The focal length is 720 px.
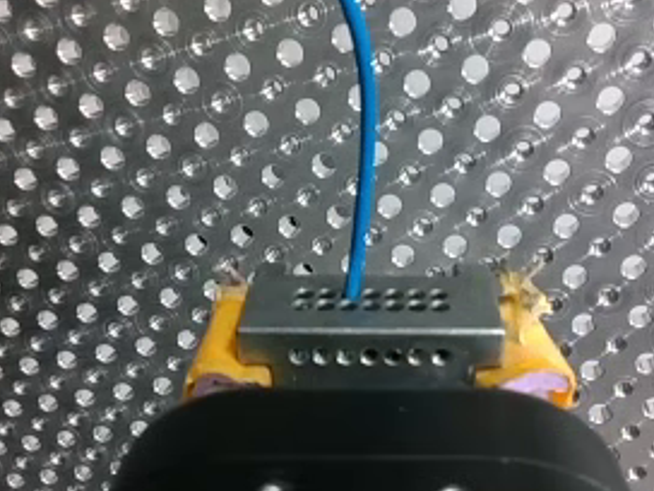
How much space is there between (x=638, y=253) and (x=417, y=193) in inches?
3.22

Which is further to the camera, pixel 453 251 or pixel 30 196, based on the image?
pixel 30 196

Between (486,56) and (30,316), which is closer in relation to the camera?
(486,56)

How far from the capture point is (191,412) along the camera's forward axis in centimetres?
8.8

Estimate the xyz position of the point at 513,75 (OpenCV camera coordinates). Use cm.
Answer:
(6.2, -5.6, 23.9)

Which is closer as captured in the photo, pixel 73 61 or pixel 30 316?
pixel 73 61

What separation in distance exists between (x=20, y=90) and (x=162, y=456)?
0.788 ft

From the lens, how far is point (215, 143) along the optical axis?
27.3 centimetres

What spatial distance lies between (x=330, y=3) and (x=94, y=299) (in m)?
0.159

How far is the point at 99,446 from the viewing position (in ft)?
1.133

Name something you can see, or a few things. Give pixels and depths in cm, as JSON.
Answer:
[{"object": "grey connector", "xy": [364, 323], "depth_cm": 11.7}]

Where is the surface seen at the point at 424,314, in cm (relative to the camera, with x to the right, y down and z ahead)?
(1.6, 1.1, 11.8)

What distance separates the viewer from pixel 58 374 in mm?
334

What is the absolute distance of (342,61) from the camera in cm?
25.0

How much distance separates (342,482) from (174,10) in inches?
8.58

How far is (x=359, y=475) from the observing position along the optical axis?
76 mm

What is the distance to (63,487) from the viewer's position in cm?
36.1

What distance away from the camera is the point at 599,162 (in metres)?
0.243
